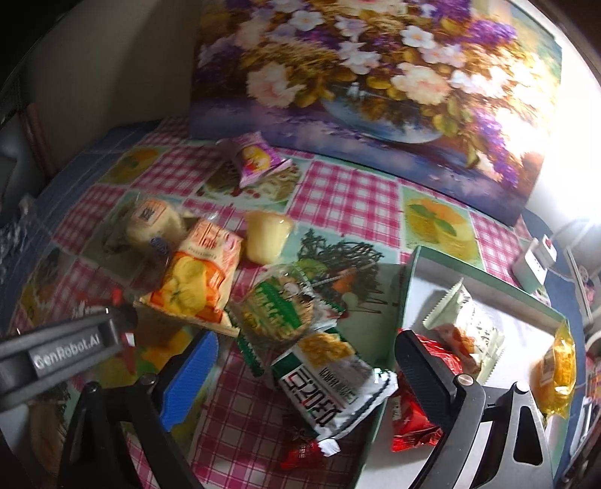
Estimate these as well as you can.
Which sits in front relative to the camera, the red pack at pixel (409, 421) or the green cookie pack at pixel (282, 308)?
red pack
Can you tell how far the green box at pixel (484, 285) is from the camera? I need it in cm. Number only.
18.7
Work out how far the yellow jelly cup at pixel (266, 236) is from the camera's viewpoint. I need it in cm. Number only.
18.3
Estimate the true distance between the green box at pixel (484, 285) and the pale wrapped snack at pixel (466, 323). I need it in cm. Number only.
6.6
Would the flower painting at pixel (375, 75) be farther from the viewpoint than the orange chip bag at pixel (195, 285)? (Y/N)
Y
